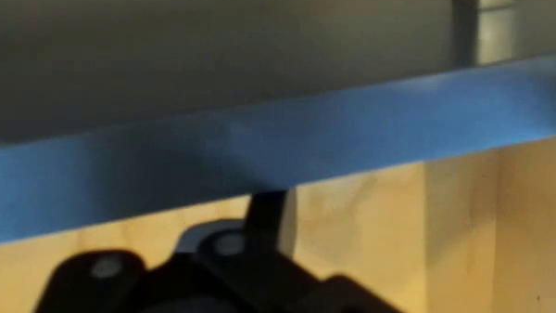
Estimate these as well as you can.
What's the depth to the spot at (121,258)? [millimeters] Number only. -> 113
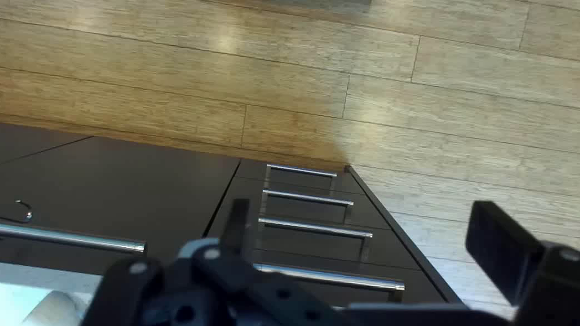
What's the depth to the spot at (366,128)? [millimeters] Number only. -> 1255
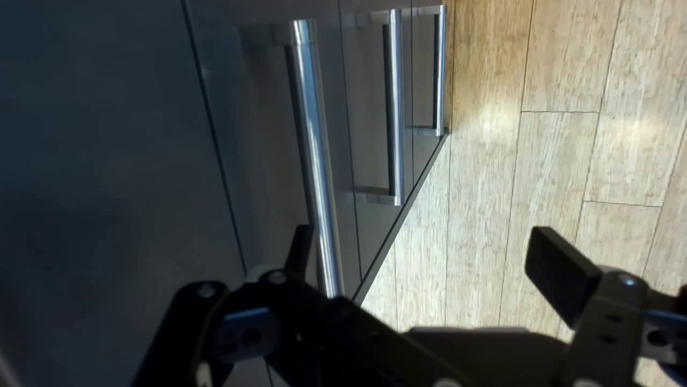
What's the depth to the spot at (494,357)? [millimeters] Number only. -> 87
